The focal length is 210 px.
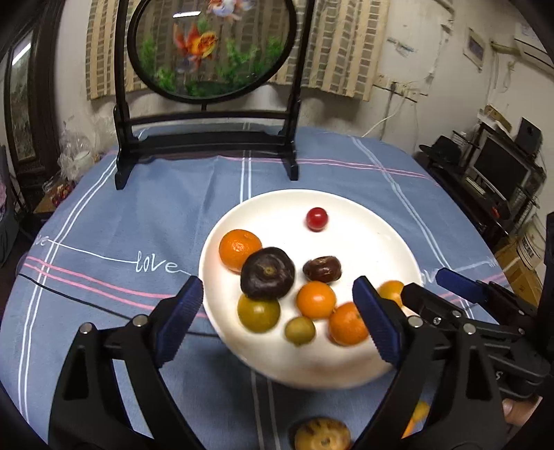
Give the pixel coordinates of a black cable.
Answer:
(85, 302)

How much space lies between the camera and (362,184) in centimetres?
39.3

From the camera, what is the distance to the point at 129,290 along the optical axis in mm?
185

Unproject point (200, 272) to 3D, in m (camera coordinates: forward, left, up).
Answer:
(0.187, 0.072, -0.050)

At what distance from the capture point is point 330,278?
212mm

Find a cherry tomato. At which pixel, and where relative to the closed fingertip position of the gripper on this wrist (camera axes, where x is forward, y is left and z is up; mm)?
(317, 219), offset (143, -53, 35)

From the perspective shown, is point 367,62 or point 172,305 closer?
point 172,305

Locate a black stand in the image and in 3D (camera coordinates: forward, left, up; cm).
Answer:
(207,140), at (37.9, 13.4, 15.4)

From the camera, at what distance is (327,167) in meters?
0.43

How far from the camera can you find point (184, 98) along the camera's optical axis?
1.026 feet

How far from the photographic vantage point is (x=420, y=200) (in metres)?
0.38

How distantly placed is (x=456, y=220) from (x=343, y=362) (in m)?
0.42

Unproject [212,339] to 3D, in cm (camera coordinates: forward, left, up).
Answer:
(16.3, 5.7, -10.7)

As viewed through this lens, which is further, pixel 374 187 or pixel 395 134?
pixel 395 134

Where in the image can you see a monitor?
[502, 170]

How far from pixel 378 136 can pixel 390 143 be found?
4.50 inches

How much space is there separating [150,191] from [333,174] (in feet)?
1.12

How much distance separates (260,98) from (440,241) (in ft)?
3.09

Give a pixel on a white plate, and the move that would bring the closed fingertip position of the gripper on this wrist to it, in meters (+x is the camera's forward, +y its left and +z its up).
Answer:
(242, 215), offset (0.132, 0.042, 0.040)

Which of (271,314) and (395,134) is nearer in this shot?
(271,314)

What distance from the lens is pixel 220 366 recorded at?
14.9 cm

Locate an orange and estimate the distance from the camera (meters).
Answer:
[239, 249], 0.205 meters

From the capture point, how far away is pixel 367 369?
140 mm
